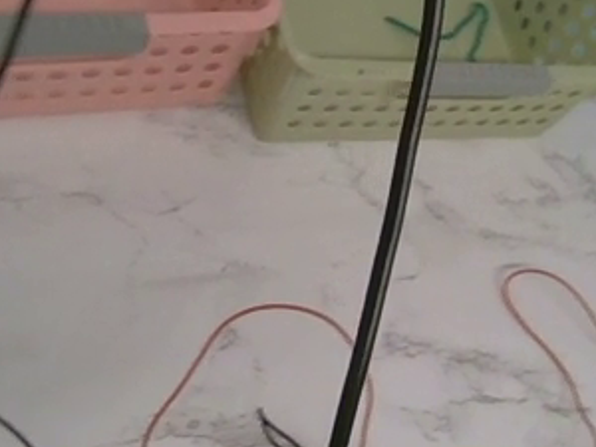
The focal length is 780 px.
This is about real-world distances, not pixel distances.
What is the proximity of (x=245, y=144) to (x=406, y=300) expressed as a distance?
12.0 cm

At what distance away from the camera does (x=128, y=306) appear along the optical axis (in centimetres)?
36.0

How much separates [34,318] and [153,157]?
10.3cm

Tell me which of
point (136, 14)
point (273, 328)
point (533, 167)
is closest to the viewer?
point (136, 14)

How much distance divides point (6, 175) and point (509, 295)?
0.271 m

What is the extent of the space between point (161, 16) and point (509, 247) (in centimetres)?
23.6

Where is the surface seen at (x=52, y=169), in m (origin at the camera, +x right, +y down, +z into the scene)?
(-0.118, -0.025, 0.379)

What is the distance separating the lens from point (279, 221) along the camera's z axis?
1.333 feet

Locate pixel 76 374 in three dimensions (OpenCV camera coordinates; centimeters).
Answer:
(-9.7, 6.6, 33.9)

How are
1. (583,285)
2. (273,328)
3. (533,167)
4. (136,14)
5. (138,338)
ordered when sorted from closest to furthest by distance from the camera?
1. (136,14)
2. (138,338)
3. (273,328)
4. (583,285)
5. (533,167)

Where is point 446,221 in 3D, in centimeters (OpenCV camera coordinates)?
(8.5, -0.1, 44.1)

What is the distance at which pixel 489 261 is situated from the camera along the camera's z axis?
43.9 cm

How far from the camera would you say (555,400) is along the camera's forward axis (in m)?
0.410

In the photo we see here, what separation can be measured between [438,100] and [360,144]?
0.055 m

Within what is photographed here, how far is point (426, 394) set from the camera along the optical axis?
1.271ft

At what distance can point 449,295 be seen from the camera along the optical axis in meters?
0.419

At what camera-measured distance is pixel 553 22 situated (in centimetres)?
48.0

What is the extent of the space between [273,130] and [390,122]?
0.065 meters

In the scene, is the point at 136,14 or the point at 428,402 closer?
the point at 136,14

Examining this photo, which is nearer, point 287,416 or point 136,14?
point 136,14

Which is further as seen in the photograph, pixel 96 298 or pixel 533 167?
pixel 533 167

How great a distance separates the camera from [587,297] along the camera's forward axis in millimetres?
449

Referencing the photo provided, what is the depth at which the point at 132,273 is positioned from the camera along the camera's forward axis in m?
0.368
